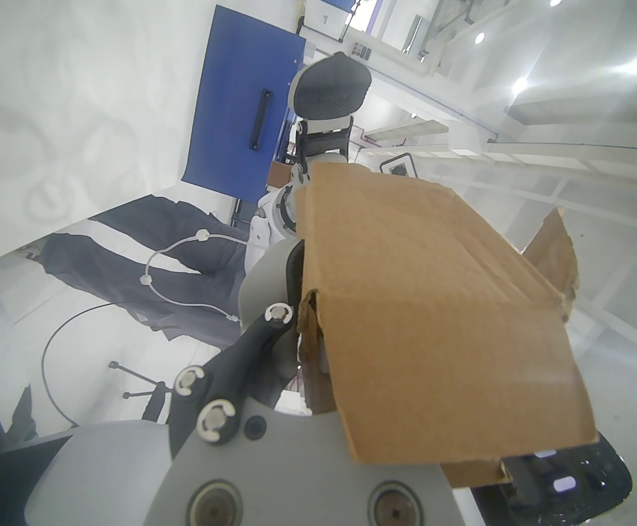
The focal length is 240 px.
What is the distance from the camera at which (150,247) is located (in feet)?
2.959

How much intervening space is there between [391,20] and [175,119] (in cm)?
735.3

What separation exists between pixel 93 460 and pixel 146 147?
470 millimetres

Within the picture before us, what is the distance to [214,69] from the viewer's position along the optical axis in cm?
49.2

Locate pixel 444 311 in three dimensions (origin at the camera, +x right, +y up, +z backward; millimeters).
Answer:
(42, -15, -73)

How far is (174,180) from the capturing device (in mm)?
495

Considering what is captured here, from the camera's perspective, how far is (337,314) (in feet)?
0.231

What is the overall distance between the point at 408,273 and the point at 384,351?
31 mm

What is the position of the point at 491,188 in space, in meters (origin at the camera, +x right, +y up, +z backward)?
(4.265, 1.749, -5.404)

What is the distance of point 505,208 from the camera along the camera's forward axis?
5.131m

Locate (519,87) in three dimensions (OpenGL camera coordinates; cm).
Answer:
(405.5, 338.6, -419.5)

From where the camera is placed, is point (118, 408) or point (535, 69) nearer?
point (118, 408)

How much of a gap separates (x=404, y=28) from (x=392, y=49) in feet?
3.061

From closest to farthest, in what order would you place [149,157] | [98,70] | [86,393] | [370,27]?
1. [98,70]
2. [149,157]
3. [86,393]
4. [370,27]

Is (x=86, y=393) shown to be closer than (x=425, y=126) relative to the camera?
Yes

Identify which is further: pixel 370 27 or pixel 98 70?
pixel 370 27

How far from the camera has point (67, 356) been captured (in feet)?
4.054

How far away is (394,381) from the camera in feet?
0.203

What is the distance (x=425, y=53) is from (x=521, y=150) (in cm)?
327.4

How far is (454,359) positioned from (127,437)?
0.493 meters

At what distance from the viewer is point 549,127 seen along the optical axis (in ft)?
13.601

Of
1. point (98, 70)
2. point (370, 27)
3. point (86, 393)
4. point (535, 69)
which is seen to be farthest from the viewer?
point (370, 27)

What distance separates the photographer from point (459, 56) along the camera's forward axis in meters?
4.996
